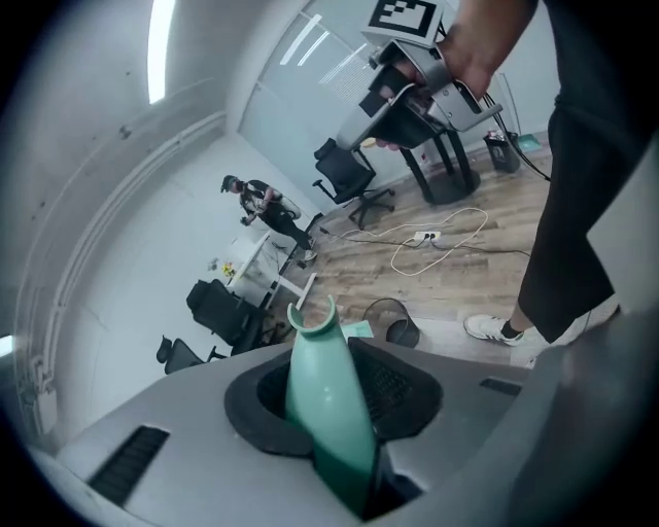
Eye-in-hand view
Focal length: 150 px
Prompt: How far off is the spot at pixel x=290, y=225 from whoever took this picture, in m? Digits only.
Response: 2.108

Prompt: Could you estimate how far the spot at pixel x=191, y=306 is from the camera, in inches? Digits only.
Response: 49.3

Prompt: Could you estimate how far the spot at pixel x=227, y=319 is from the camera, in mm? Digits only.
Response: 1335

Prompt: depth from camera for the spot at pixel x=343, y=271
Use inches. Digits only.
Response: 60.2

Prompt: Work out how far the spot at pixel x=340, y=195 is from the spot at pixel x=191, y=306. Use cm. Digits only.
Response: 196.0

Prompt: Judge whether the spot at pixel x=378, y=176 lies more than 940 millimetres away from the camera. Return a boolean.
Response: true

